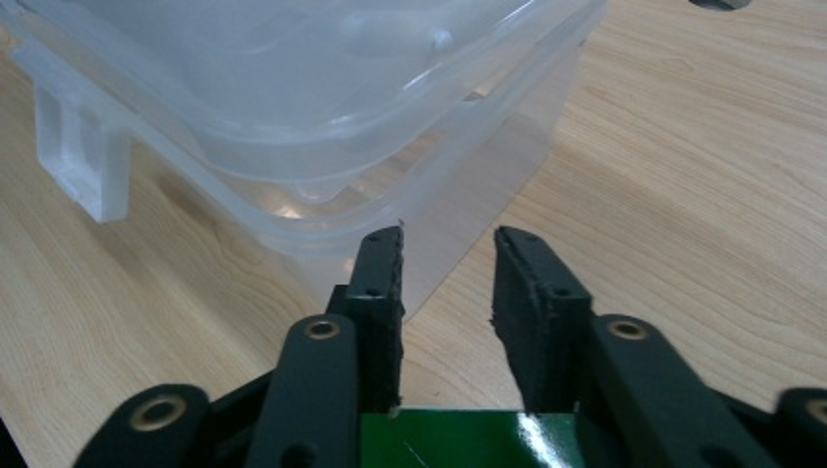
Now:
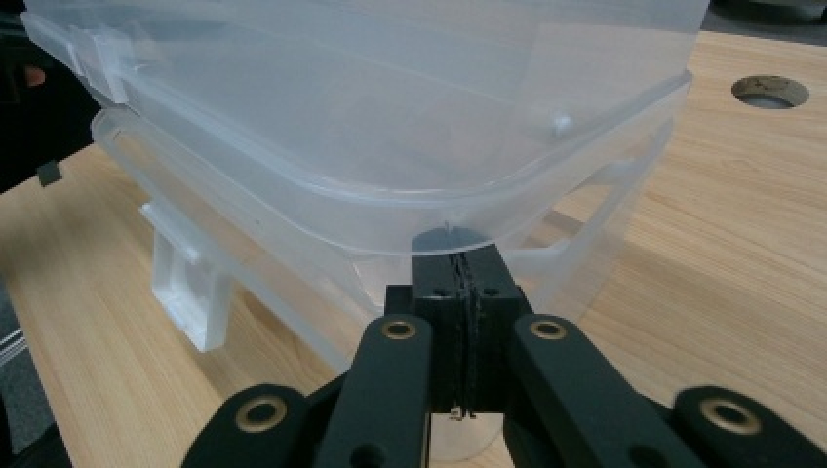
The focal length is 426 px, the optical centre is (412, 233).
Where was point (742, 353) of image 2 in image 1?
[653, 235]
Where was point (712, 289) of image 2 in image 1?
[635, 178]
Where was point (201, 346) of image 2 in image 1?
[99, 216]
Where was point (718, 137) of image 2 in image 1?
[661, 35]
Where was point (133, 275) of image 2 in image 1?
[27, 159]
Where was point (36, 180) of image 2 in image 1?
out of view
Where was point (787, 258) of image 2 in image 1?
[705, 151]
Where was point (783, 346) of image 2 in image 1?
[689, 228]
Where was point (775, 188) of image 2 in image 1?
[705, 86]
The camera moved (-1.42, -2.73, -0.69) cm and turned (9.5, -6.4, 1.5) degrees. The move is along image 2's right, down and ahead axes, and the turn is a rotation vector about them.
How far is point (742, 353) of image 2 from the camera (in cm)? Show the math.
Same point in image 1: (653, 235)
Lens distortion: small
With the camera's turn undone = (653, 235) rotated by (-9.5, 6.4, -1.5) degrees = (725, 302)
Parallax in y = 302 − 353 = -51 px
Pixels from centre = 302 − 233 = 69 px
Depth = (focal length × move down − pixels from centre × move ahead) / parallax = (426 × (-2.73) − 69 × (-0.69)) / (-51) = (-1162.98 − (-47.61)) / (-51) = -1115.37 / (-51) = 21.9 cm
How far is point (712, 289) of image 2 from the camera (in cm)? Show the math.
Same point in image 1: (635, 178)
Lens distortion: small
With the camera's turn undone = (635, 178) rotated by (-9.5, 6.4, -1.5) degrees = (697, 241)
Parallax in y = 241 − 289 = -48 px
Pixels from centre = 241 − 233 = 8 px
Depth = (focal length × move down − pixels from centre × move ahead) / parallax = (426 × (-2.73) − 8 × (-0.69)) / (-48) = (-1162.98 − (-5.52)) / (-48) = -1157.46 / (-48) = 24.1 cm
